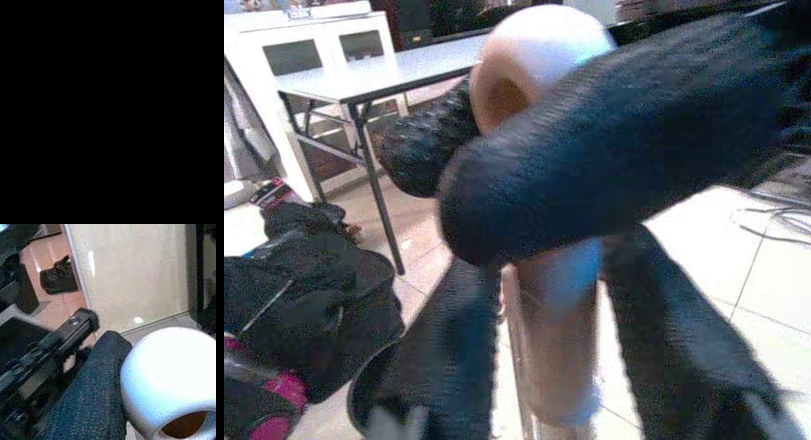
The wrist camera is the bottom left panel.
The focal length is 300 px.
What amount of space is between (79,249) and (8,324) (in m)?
1.226

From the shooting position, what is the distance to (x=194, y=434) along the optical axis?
7.7 centimetres

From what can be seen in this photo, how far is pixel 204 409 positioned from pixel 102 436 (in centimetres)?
2.4

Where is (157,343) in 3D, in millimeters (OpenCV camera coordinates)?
(12, 3, 75)

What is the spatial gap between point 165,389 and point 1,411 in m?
0.084

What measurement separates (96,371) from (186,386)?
0.024 m

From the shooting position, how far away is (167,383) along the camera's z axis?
0.217 ft

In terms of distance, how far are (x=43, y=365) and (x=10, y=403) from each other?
0.070ft

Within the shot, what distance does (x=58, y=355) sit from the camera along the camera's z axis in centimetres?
14.8

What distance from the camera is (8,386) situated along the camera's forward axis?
13.2 cm

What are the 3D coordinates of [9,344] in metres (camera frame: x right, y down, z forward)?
(-0.048, 0.006, 0.155)

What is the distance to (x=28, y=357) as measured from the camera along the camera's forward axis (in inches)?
5.51

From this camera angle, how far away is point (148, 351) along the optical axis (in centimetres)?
7.3

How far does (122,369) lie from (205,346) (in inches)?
0.84

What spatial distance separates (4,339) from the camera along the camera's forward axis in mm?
158

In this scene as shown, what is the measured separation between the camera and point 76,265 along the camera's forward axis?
137.5 cm

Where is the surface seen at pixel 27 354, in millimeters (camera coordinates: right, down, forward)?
(-36, 10, 142)

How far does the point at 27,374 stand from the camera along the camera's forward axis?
0.137 m
